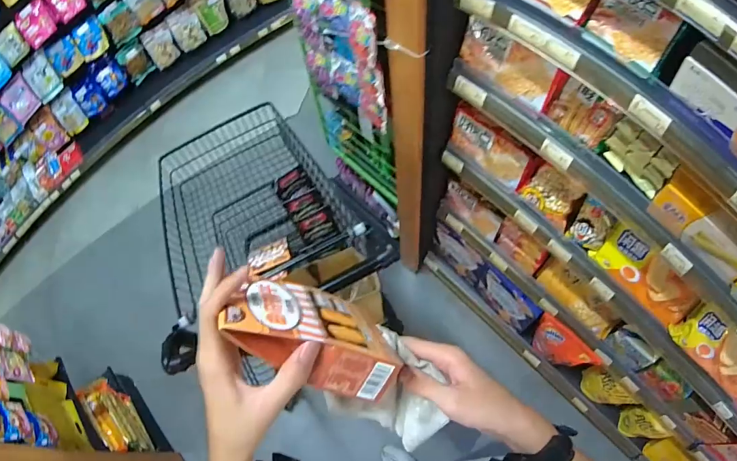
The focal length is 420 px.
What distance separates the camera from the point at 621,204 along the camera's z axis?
673 millimetres

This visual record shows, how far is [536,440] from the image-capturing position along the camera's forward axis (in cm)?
33.7

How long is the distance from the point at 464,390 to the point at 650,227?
0.54 metres

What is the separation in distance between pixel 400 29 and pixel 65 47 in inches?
77.20

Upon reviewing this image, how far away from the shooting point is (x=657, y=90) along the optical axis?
469 millimetres

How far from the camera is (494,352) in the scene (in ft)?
5.10

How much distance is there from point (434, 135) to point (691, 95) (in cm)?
62.1

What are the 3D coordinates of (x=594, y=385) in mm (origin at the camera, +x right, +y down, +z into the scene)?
(769, 535, 1213)

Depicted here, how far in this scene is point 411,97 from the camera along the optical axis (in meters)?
0.85

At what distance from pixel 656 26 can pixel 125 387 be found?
2031 mm

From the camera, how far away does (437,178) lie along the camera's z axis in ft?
3.71

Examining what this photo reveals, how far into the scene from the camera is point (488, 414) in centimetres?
34.1

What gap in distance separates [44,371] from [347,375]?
1285mm

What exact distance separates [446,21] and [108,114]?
2294mm

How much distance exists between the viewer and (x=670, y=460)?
3.264ft

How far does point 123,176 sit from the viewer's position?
192.1 cm

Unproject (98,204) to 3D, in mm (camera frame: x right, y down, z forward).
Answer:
(-1420, -139, 1860)

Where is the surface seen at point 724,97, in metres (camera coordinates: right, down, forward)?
(0.466, -0.181, 0.382)
